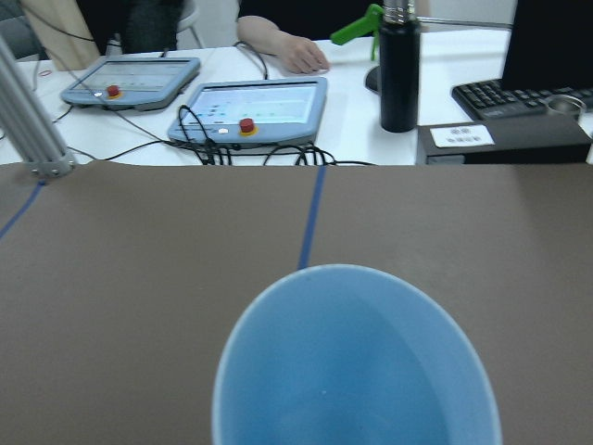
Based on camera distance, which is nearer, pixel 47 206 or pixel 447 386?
pixel 447 386

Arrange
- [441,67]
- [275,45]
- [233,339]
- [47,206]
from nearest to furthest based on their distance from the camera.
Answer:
[233,339] < [47,206] < [441,67] < [275,45]

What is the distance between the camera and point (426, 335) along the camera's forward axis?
0.553 ft

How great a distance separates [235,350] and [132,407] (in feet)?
0.845

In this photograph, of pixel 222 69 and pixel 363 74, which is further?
pixel 222 69

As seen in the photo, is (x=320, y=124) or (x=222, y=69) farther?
(x=222, y=69)

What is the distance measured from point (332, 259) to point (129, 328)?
0.213 m

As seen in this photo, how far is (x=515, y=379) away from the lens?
33.9 centimetres

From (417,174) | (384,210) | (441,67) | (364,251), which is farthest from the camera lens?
(441,67)

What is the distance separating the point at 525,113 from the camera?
74.4cm

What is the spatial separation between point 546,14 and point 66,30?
1070mm

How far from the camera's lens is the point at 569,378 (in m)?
0.334

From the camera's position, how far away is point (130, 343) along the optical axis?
0.402 metres

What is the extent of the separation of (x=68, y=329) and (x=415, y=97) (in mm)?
624

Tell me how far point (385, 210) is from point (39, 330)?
0.386 metres

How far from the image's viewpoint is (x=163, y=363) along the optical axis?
383 mm

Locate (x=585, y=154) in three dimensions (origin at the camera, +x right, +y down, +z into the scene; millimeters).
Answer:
(400, -92, 591)

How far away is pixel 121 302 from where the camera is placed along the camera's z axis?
439 mm

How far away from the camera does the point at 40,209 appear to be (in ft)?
1.869

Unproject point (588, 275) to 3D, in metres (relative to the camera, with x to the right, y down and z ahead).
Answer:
(0.276, 0.052, 0.402)

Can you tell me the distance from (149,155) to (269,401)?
2.385 ft

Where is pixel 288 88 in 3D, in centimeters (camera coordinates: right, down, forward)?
(-1.7, -28.0, 90.3)

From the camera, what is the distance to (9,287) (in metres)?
0.471
